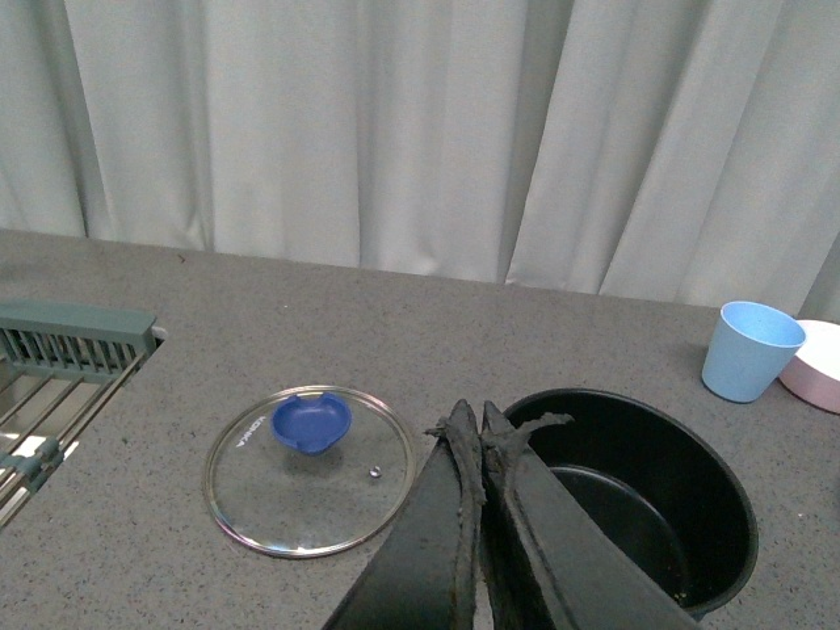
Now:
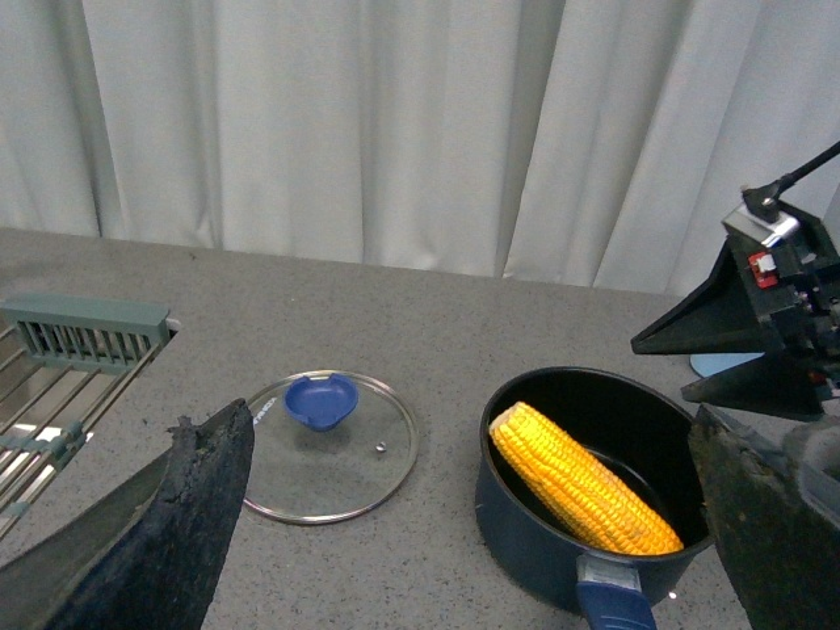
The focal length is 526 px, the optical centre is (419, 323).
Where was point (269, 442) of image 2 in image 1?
[256, 465]
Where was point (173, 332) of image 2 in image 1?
[160, 341]
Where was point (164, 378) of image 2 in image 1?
[148, 392]
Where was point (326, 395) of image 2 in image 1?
[316, 417]
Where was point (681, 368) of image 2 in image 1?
[692, 383]
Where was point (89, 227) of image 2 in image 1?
[75, 227]
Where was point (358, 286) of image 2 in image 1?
[355, 292]
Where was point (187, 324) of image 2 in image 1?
[173, 333]
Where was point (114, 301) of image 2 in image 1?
[98, 307]
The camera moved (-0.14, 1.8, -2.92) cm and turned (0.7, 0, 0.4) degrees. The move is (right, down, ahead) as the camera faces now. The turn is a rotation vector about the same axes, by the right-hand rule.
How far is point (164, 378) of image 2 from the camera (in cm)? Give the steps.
Match in image 1: (148, 392)
Lens distortion: small
Corrected for the turn = (148, 392) rotated by (-0.7, 0, -0.4) degrees = (148, 400)
Parallax in y = 400 - 378 = 22 px
Pixels from centre = 400 - 323 = 77 px
Depth = (focal length * move down - pixels from centre * move ahead) / parallax = (526 * 1.8 - 77 * (-2.92)) / 22 = (946.8 - (-224.84)) / 22 = 1171.64 / 22 = 53.3 cm
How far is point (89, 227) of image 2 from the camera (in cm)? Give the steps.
Match in image 1: (75, 227)
Lens distortion: small
Corrected for the turn = (75, 227) rotated by (-0.7, 0, -0.4) degrees = (75, 236)
Parallax in x = 75 - 89 = -14 px
Pixels from centre = 75 - 419 = -344 px
Depth = (focal length * move right - pixels from centre * move ahead) / parallax = (526 * (-0.14) - (-344) * (-2.92)) / (-14) = (-73.64 - 1004.48) / (-14) = -1078.12 / (-14) = 77.0 cm
